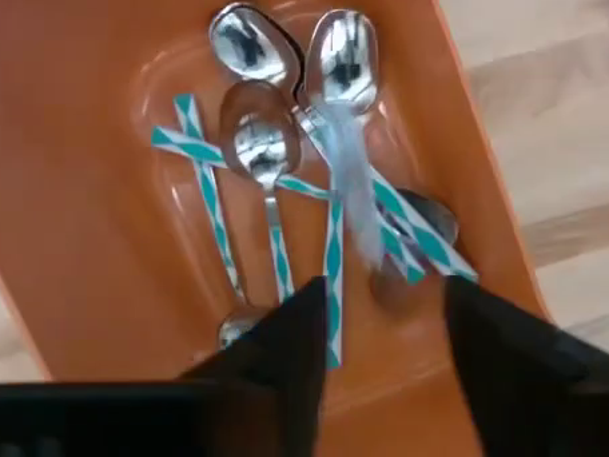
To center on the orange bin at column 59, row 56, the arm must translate left.
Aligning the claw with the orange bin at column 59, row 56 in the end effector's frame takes 14.0cm left and 5.9cm up.
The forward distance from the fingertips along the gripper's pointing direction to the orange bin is 10.8cm.
